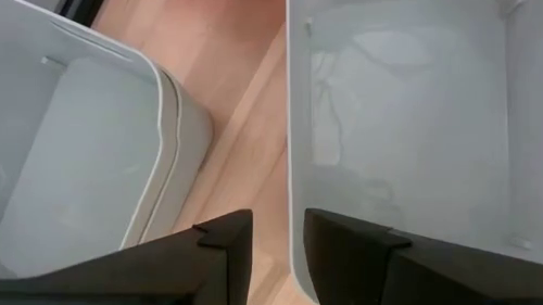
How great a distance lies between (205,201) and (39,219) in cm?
14.4

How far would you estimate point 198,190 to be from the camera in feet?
0.860

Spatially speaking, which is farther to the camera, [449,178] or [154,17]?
[154,17]

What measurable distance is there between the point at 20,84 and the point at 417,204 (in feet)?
0.976

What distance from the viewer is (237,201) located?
0.257 meters

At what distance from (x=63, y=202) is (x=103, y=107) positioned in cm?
8.4

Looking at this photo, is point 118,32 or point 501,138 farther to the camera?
point 118,32

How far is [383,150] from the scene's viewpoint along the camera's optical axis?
24.8 centimetres

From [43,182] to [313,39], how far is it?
0.245 metres

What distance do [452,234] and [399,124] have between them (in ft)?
0.264

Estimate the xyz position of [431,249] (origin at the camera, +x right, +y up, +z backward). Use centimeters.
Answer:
(2.8, -1.7, -6.2)

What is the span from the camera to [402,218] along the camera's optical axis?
0.790ft

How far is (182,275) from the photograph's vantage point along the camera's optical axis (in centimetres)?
4.7

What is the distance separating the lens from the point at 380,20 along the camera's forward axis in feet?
0.853

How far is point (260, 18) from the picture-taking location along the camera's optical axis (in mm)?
273

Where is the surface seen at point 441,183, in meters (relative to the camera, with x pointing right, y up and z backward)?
(0.112, -0.021, -0.240)

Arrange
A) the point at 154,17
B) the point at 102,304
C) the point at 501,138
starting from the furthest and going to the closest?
1. the point at 154,17
2. the point at 501,138
3. the point at 102,304

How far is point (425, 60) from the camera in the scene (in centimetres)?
25.2

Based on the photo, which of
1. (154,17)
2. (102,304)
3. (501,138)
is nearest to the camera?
(102,304)

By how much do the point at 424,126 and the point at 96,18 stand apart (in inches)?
10.85

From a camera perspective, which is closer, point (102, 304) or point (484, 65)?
point (102, 304)

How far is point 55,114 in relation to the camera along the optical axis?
28.3cm

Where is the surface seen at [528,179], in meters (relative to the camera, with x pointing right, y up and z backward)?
(0.153, -0.016, -0.219)
